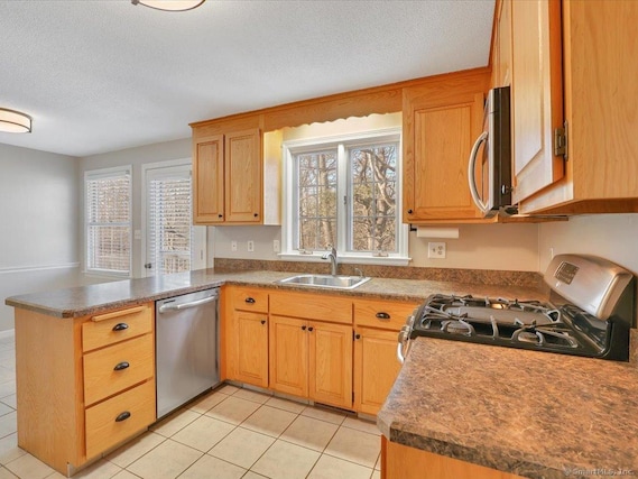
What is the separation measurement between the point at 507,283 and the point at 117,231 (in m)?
4.37

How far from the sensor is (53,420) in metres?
1.72

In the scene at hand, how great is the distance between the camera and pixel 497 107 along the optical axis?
105cm

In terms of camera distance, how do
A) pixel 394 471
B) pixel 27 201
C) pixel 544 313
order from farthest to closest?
1. pixel 27 201
2. pixel 544 313
3. pixel 394 471

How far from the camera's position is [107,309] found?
5.75 feet

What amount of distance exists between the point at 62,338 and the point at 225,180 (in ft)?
5.72

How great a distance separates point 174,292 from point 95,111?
1868mm

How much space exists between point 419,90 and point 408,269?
1.28 m

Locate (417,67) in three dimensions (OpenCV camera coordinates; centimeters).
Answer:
(61, -107, 213)

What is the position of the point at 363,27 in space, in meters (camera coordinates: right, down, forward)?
(0.23, -1.08, 1.73)

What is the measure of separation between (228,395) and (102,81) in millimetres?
2432

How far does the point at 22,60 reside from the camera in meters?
1.95

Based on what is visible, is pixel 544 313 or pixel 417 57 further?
pixel 417 57

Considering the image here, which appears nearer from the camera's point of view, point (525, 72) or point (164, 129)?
point (525, 72)

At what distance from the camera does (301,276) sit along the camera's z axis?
112 inches

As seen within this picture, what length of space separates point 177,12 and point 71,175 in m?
3.96

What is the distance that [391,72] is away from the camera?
7.17ft

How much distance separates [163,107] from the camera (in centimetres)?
273

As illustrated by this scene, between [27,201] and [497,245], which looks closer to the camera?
[497,245]

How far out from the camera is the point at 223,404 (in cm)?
239

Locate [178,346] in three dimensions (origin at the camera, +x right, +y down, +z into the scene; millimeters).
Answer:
(-949, 718, 2224)

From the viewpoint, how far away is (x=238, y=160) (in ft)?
9.54

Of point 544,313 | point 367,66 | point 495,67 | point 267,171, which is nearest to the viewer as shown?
point 544,313
